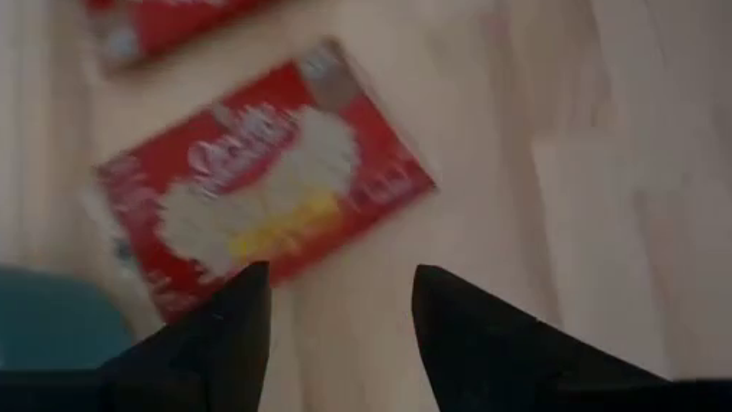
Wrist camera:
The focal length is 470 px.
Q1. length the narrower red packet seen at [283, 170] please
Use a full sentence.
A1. The overall length of the narrower red packet seen at [283, 170] works out to 16 centimeters.

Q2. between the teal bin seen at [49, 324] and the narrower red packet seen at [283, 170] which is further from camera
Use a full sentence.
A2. Comparing how far the teal bin seen at [49, 324] and the narrower red packet seen at [283, 170] are from the camera, the farther is the narrower red packet.

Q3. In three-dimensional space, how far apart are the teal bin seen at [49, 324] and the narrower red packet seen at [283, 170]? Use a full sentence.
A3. The estimated distance from the narrower red packet seen at [283, 170] to the teal bin seen at [49, 324] is 13 centimeters.

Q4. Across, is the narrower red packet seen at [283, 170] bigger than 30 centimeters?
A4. no

